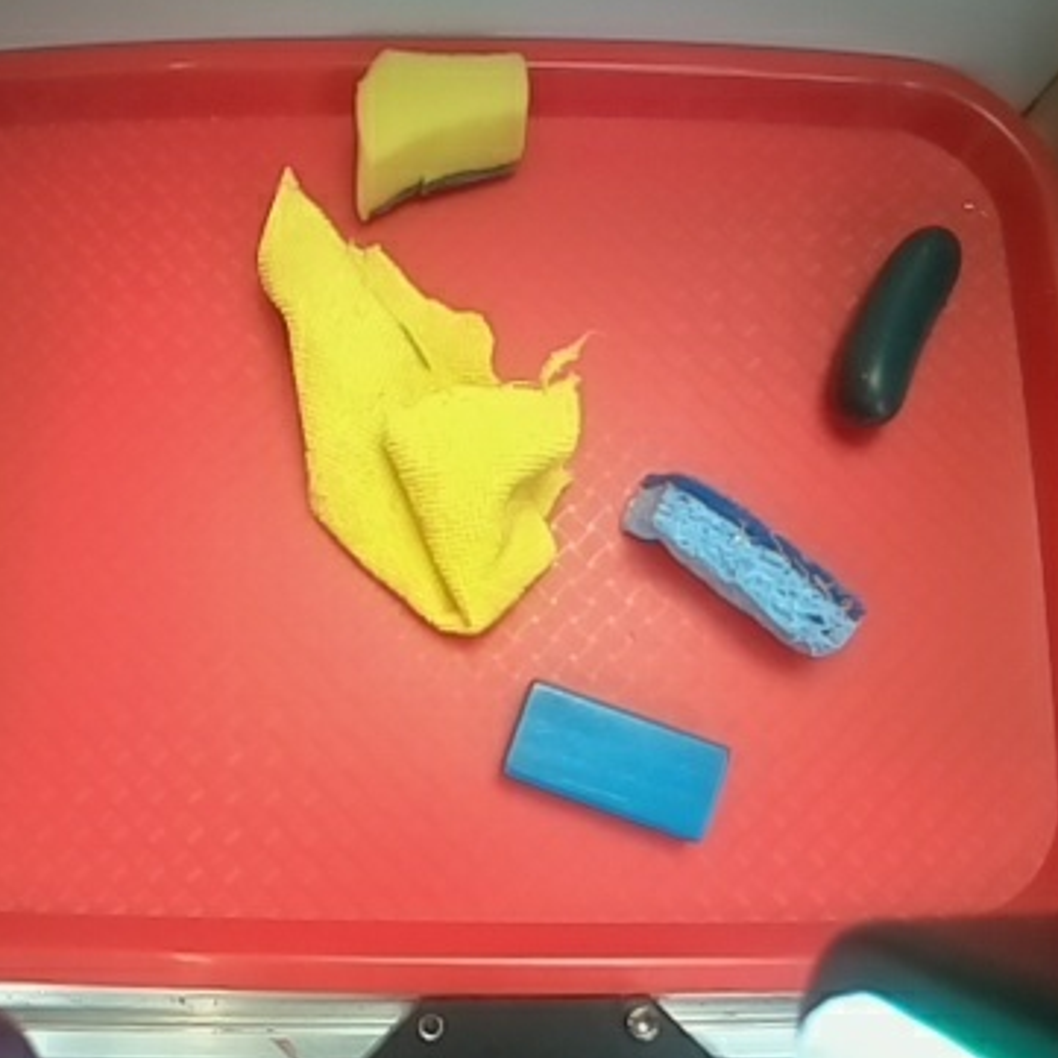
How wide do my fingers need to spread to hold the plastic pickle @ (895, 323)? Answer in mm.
It measures about 25 mm.
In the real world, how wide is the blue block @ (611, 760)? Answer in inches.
I'd say 1.2 in.
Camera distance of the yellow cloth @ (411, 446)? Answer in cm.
Looks like 26.5 cm.
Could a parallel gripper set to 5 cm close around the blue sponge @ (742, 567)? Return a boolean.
true
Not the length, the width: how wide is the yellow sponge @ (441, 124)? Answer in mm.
My estimate is 54 mm.
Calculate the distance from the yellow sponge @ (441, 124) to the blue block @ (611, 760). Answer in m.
Roughly 0.200 m in a straight line.
